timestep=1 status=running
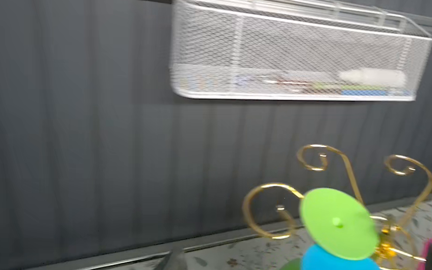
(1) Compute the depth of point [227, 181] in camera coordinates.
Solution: Roughly 66.0 cm from the viewpoint.
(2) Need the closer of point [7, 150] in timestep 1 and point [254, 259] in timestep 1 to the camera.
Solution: Should be point [7, 150] in timestep 1.
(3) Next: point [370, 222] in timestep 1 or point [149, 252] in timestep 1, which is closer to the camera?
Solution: point [370, 222] in timestep 1
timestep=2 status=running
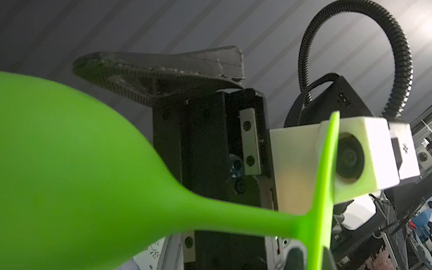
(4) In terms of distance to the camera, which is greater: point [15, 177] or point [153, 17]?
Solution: Point [153, 17] is deeper.
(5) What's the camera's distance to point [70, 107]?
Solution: Its depth is about 12.7 cm.
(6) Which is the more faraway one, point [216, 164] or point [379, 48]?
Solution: Point [379, 48], I'd say.
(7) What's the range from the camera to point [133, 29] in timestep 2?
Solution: Approximately 68.4 cm.
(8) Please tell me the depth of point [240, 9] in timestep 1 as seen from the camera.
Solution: It's about 44.7 cm away.
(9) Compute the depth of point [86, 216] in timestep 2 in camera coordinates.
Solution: Its depth is about 11.5 cm.
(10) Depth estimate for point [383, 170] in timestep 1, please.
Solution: It's roughly 73.8 cm from the lens.
